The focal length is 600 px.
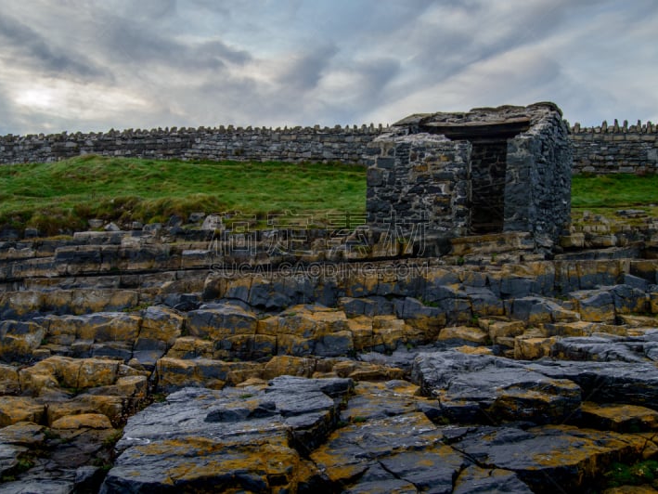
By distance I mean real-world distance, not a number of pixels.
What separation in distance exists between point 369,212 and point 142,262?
6.38 meters

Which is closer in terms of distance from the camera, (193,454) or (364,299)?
(193,454)

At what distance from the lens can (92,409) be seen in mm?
9318

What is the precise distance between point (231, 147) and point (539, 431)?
2816 centimetres

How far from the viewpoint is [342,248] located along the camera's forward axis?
15603mm

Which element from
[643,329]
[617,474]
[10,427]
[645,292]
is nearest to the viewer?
[617,474]

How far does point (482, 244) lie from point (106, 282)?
9.68 m

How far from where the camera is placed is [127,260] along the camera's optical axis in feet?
53.0

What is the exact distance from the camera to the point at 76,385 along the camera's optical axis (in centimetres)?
1035

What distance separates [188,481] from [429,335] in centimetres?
694

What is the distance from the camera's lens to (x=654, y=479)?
21.7 feet

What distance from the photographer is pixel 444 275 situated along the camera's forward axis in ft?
43.5

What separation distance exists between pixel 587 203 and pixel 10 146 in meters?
32.1

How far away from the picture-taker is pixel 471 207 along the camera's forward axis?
17.9 m

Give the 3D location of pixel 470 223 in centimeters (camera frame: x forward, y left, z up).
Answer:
(1805, -425, 71)

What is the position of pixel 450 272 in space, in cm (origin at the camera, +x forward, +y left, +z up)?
(1328, -268, -56)

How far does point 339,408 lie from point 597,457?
10.8 feet

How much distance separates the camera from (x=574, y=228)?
59.1 ft

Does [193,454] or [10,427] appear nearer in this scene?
[193,454]

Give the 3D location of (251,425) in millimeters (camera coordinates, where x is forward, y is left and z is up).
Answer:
(7507, 966, -2239)

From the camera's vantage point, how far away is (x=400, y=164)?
1673 centimetres

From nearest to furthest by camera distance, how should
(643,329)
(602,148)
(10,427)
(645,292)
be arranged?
(10,427) < (643,329) < (645,292) < (602,148)

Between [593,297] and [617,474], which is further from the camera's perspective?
[593,297]
